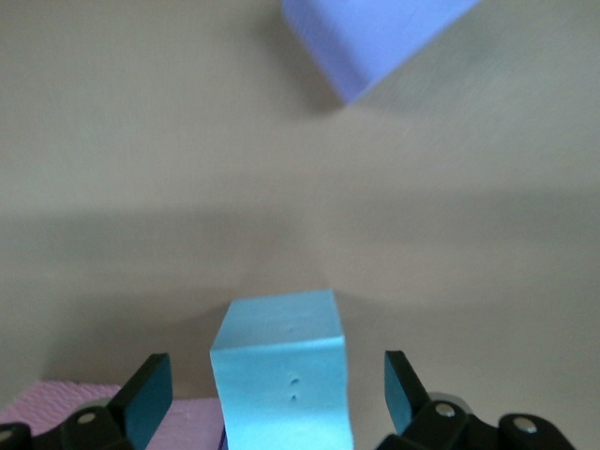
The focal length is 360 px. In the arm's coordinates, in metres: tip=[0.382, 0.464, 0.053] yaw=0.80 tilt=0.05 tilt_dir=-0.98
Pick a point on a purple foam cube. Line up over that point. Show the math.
Purple foam cube: pixel (370, 37)
Going straight down, the gripper lands at: (278, 358)
Gap right in the picture: about 0.039 m
Gap up in the picture: about 0.134 m
Picture right, in the arm's axes = (cos(yaw), sin(yaw)) = (cos(0.80), sin(0.80)) = (0.697, 0.717)
Picture up, in the arm's axes = (-sin(yaw), cos(yaw)) = (-0.717, 0.697)
Move = gap right * picture right + gap up * picture up = 0.039 * (0.697, 0.717) + 0.134 * (-0.717, 0.697) = (-0.069, 0.121) m
Target = tip + move = (0.382, 0.464) + (-0.069, 0.121) = (0.313, 0.585) m
Distance to move = sqrt((-0.069)^2 + 0.121^2) = 0.139 m
Lined up before the move (within 0.02 m)? 0.139 >= 0.02, so no
